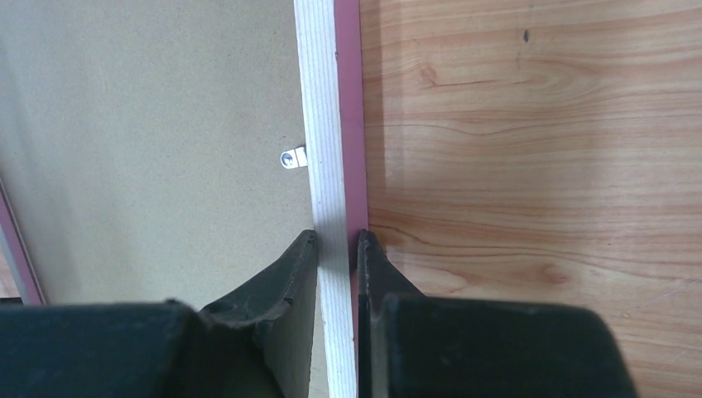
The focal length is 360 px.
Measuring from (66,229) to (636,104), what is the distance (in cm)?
35.9

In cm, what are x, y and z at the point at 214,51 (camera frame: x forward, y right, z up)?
(16.4, -6.2, 6.7)

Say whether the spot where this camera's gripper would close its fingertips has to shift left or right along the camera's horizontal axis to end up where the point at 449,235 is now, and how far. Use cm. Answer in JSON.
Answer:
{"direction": "right", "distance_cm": 4.6}

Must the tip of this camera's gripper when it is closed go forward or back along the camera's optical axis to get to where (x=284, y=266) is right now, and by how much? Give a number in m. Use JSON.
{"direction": "back", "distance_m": 0.047}

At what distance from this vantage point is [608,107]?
4.14 inches

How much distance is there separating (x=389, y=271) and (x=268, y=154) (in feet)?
0.308

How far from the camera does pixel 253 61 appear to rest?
0.156 metres

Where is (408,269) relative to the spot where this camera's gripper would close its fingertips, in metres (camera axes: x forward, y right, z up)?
(0.003, 0.032, -0.013)

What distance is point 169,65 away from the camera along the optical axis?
180mm

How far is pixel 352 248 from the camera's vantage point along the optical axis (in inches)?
5.78

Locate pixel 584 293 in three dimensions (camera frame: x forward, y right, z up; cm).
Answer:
(12.3, 8.3, -3.4)

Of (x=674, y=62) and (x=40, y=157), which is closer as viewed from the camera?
(x=674, y=62)

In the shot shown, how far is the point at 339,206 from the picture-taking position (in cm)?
14.1

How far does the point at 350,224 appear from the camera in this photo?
0.472 ft

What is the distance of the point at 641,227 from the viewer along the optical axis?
0.110 metres

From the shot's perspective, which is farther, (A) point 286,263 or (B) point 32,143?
(B) point 32,143

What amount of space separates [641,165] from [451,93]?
61 millimetres

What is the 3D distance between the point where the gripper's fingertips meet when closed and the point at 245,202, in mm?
59

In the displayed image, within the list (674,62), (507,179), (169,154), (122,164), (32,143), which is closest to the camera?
(674,62)

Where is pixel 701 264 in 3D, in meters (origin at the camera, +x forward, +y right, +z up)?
(0.106, 0.107, -0.020)

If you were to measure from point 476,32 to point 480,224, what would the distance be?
66 millimetres

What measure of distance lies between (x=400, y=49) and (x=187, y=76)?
0.111 m

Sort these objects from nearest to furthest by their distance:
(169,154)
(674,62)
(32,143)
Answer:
(674,62) → (169,154) → (32,143)

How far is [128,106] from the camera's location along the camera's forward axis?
0.204m

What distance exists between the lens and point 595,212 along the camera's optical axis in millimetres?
114

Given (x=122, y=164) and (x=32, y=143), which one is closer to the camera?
(x=122, y=164)

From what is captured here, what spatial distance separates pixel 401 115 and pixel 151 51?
0.138 metres
